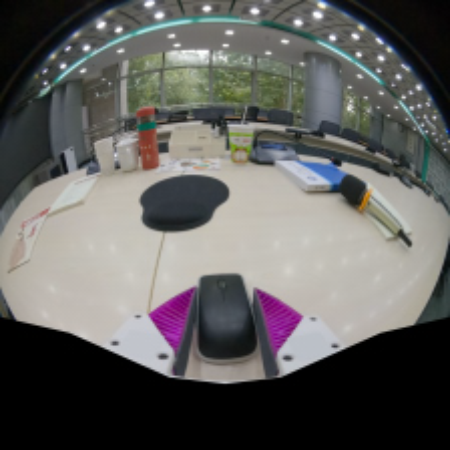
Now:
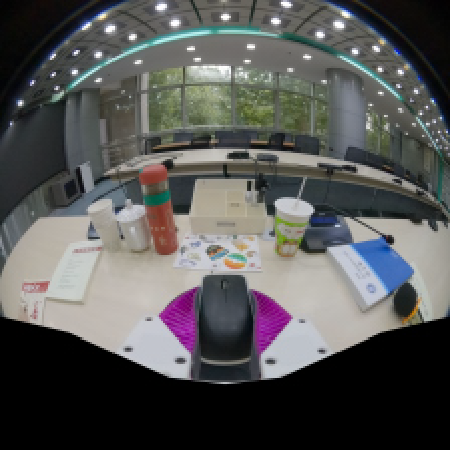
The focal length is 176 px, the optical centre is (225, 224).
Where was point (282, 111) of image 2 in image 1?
[260, 92]
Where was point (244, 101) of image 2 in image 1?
[222, 83]
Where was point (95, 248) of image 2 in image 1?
[94, 176]
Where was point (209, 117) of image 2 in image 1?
[187, 99]
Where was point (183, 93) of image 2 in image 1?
[162, 77]
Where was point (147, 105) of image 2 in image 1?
[126, 90]
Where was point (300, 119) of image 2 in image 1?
[278, 99]
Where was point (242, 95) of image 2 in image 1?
[220, 77]
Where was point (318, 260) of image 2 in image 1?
[267, 168]
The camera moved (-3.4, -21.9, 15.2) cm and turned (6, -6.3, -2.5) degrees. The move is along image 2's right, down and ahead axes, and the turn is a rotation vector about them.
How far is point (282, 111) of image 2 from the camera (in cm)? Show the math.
Match in image 1: (260, 92)
Lens distortion: too large to triangulate
Depth by eye ~ 419.4 cm
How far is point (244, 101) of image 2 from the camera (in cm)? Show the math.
Match in image 1: (222, 83)
Lens distortion: too large to triangulate
Depth by eye ~ 402.2 cm
